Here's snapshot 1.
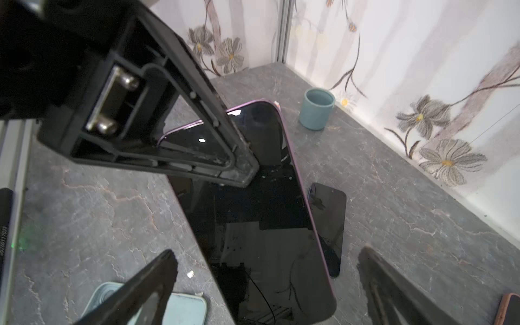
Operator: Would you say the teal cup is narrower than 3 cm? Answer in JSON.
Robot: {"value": false}
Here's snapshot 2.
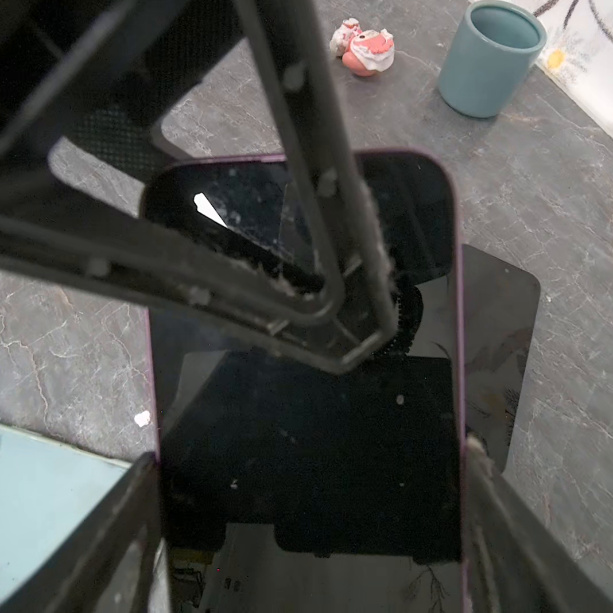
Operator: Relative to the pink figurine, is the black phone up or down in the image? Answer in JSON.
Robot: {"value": "down"}
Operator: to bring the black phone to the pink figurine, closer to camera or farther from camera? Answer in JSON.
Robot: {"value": "farther"}
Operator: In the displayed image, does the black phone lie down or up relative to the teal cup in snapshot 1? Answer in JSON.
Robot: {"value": "down"}
